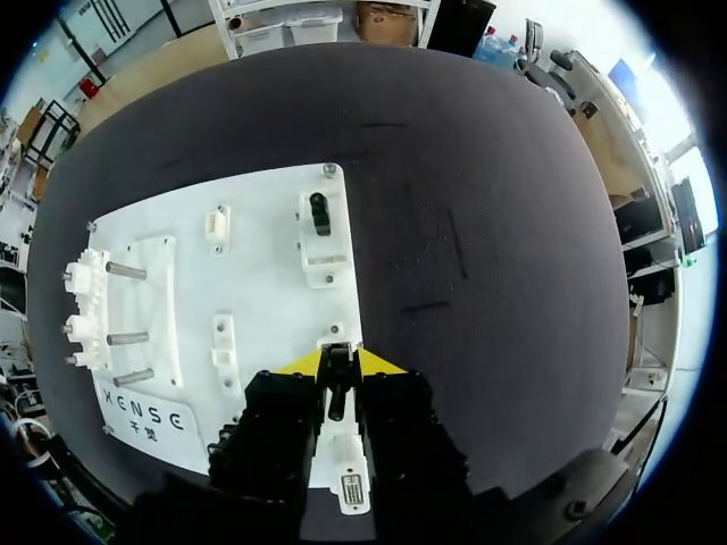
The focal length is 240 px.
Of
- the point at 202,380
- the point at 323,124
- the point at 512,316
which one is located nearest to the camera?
the point at 202,380

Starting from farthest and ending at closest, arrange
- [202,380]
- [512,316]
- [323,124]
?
[323,124] → [512,316] → [202,380]

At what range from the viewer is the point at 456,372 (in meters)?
0.15

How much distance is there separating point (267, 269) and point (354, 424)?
122mm

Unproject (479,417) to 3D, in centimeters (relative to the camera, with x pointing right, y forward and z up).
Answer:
(10.8, 14.9, -12.7)

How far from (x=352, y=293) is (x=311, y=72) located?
24.4 cm

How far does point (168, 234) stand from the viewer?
15.5 centimetres

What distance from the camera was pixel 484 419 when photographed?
0.488 feet

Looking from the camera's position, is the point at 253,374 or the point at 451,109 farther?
the point at 451,109

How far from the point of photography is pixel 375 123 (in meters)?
0.19

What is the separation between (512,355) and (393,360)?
10.8cm

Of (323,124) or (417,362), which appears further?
(323,124)

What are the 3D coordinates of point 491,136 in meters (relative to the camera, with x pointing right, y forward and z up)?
(0.151, 0.198, 0.138)

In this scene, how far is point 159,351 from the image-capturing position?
5.23 inches

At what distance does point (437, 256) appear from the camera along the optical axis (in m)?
0.17

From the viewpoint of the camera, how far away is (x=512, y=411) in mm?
150

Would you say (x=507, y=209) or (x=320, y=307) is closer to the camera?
(x=320, y=307)

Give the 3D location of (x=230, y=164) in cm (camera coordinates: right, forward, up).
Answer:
(-10.4, 17.6, 8.8)

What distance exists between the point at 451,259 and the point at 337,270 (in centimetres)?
8.6

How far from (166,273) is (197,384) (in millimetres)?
87

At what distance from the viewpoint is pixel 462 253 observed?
0.17 metres

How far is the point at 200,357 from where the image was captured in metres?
0.14

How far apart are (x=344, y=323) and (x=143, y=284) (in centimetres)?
16.5
